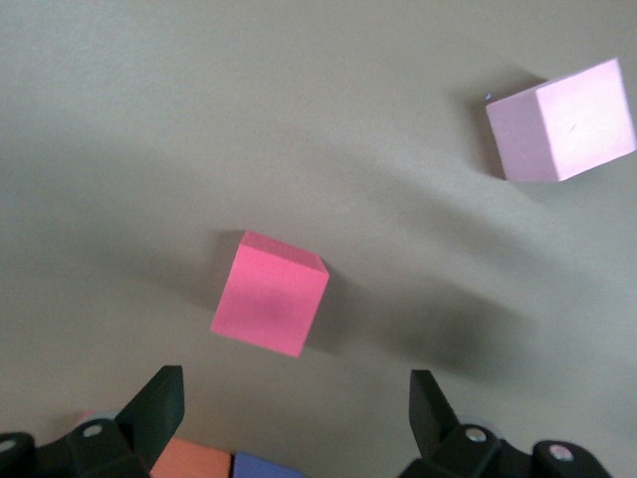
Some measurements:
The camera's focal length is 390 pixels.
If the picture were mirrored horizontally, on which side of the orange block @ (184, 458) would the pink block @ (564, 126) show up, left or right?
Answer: Left.
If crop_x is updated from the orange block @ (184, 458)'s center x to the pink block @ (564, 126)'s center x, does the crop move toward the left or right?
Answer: Right.
